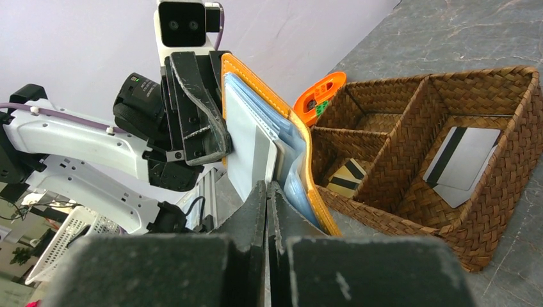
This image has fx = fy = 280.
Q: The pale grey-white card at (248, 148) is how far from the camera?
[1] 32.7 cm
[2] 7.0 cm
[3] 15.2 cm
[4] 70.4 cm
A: 3
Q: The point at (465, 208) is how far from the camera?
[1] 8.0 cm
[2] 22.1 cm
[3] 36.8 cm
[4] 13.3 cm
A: 2
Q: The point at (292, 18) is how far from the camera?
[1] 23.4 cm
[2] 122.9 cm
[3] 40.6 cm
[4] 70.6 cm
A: 4
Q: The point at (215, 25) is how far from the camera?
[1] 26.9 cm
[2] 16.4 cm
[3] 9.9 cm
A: 1
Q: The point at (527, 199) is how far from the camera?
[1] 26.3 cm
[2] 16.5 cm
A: 1
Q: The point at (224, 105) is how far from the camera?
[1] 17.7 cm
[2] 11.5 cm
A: 1
